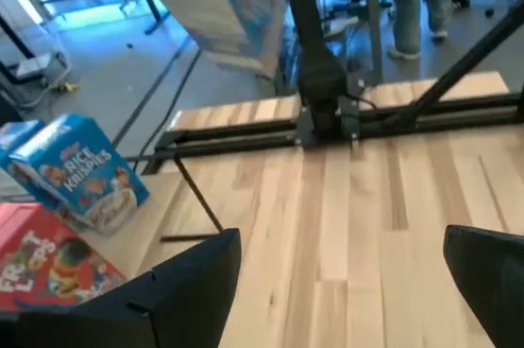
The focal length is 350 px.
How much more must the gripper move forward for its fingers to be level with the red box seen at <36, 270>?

roughly 131 millimetres

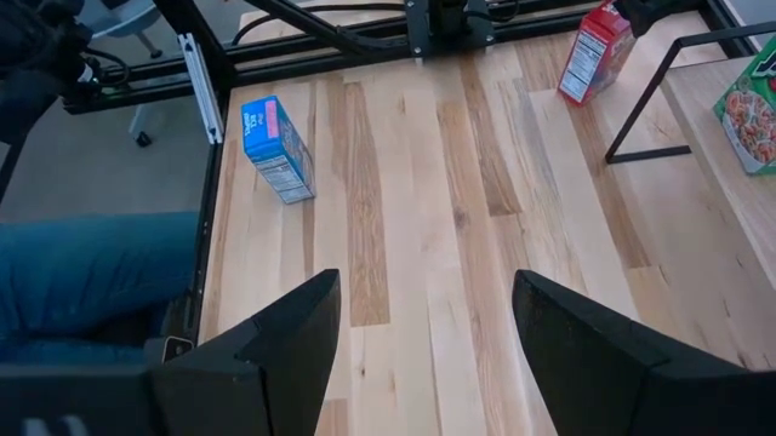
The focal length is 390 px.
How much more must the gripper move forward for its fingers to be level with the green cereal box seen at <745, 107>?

roughly 219 millimetres

